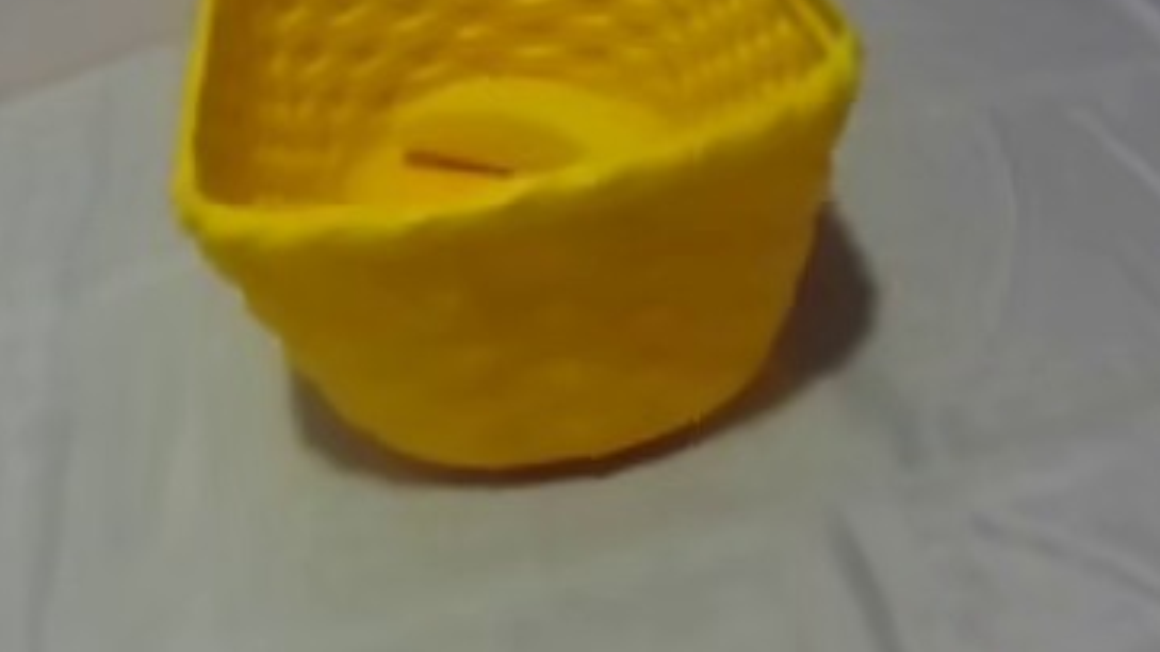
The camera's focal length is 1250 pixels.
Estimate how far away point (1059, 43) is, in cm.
47.7
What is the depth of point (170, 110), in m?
0.526
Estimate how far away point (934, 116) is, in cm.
44.9
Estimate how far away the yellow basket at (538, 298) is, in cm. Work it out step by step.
Real size: about 16.3 cm
Edges: (177, 185), (826, 185)
Size in the image = 826 - 177 = 649 px
Distance = focal length * real size / size in the image = 1250 * 16.3 / 649 = 31.4 cm
